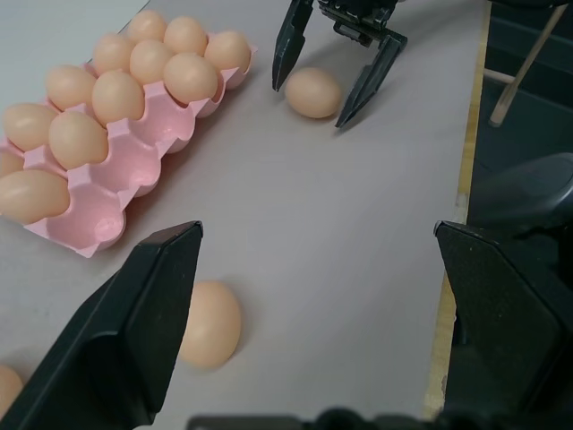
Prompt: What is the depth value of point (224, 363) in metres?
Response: 0.198 m, roughly.

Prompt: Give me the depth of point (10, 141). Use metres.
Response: Estimated at 0.262 m.

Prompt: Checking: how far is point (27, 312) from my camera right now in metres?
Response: 0.222 m from the camera.

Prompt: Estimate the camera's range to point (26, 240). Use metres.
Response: About 0.251 m.

